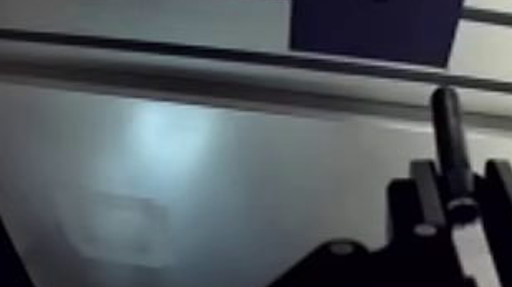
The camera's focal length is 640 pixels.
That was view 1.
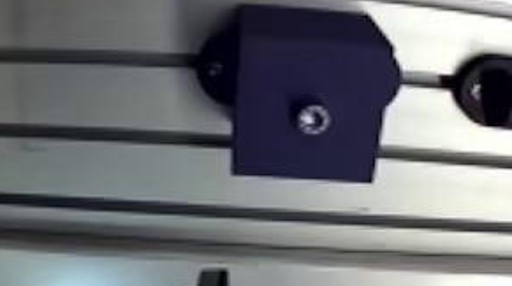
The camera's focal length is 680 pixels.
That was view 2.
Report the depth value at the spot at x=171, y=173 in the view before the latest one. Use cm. Roughly 46.0 centimeters
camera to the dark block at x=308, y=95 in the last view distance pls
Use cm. Roughly 33.0 centimeters
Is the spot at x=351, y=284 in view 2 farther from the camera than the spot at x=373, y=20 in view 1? Yes
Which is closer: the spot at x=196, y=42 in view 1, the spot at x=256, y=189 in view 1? The spot at x=196, y=42 in view 1
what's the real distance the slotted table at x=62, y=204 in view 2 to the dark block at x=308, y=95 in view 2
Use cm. Roughly 19.7 centimeters
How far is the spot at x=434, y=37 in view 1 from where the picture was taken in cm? Roughly 27.3 centimeters
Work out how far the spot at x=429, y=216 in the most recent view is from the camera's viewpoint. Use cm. Roughly 44.4 centimeters
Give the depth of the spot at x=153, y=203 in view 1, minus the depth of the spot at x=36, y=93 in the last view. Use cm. 8.8 centimeters
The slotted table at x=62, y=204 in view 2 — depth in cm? Roughly 43.5 centimeters
